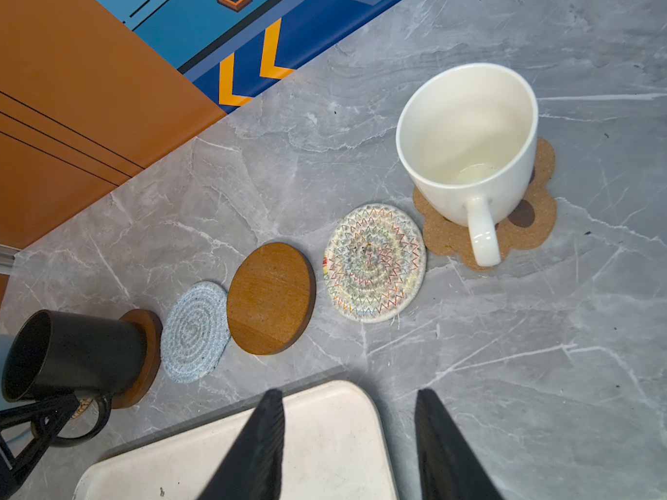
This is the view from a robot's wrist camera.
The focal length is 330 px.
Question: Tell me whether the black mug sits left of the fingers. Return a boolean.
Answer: true

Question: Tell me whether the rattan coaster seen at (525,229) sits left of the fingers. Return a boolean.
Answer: false

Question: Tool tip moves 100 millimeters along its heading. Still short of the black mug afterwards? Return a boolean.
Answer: true

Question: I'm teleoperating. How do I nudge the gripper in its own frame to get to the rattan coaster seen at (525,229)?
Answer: right: 137 millimeters, down: 35 millimeters and forward: 162 millimeters

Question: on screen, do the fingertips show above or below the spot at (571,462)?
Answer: above

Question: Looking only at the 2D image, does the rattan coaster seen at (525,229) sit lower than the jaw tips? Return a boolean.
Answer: false

